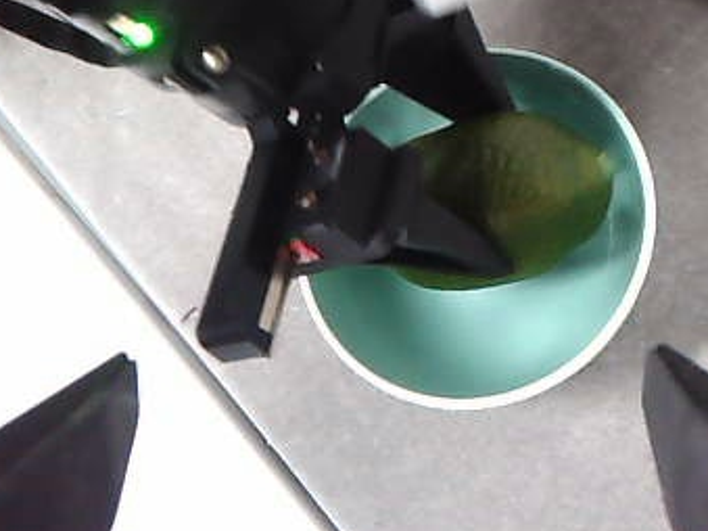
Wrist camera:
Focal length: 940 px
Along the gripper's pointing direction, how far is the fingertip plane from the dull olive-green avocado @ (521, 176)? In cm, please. 15.2 centimetres
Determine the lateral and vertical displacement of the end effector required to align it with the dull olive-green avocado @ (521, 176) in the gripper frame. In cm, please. right: 3.8 centimetres, down: 3.5 centimetres
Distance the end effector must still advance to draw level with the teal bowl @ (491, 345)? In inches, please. 7.1 inches
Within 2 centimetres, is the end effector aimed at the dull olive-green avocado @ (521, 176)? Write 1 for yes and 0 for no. 0
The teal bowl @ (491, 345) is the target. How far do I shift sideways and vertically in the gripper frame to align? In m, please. right: 0.035 metres, down: 0.110 metres
